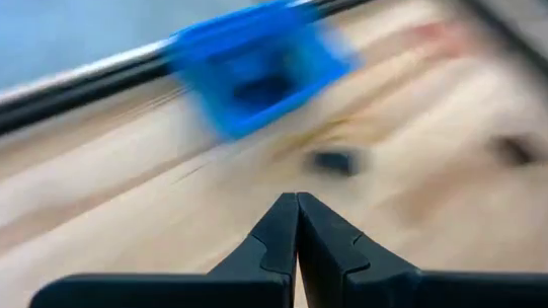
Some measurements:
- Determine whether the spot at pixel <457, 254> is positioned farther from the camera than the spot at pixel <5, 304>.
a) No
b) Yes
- b
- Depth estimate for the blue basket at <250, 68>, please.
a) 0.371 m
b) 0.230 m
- a
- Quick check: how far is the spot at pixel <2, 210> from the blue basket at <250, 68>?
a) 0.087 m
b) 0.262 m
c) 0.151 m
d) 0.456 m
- b
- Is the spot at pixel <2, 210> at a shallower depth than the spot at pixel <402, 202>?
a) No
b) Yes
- b
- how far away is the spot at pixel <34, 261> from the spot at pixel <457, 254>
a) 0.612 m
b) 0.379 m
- b
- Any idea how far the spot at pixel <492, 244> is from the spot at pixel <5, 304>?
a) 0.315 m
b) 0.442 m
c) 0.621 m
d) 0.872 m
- b
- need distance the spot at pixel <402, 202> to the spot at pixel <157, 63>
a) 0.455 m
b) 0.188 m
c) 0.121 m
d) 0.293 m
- d
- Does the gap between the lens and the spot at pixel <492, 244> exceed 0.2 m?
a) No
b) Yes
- b
